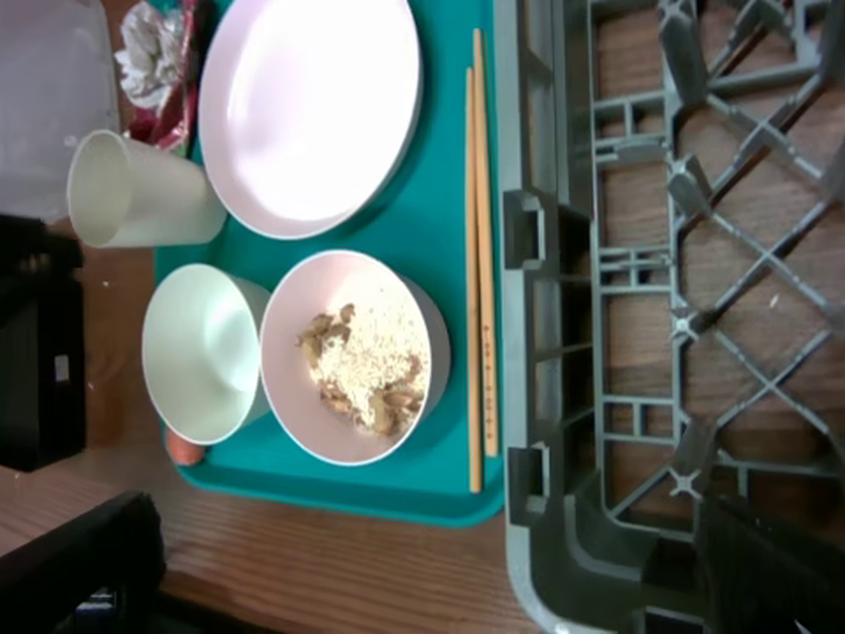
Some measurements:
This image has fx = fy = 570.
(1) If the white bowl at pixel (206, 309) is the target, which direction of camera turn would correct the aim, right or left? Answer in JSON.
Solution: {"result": "left"}
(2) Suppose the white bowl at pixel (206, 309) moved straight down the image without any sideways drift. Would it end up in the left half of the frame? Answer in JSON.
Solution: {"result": "yes"}
